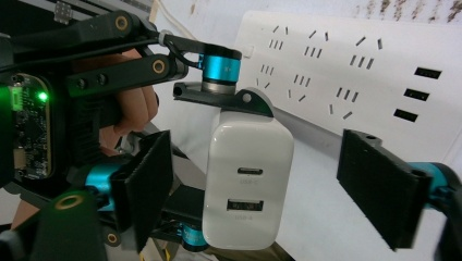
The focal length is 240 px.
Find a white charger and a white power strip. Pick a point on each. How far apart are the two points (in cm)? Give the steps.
White charger: at (251, 152), depth ≈ 6.5 cm
White power strip: at (363, 75), depth ≈ 17.1 cm
Gap in the image plane ≈ 10.2 cm
Depth gap = 17.1 - 6.5 = 10.6 cm
Total distance = sqrt(gap in the image plane^2 + depth gap^2) = sqrt(10.2^2 + 10.6^2) = 14.7 cm
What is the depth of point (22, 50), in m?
0.081
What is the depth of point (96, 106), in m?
0.097
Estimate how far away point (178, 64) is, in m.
0.082
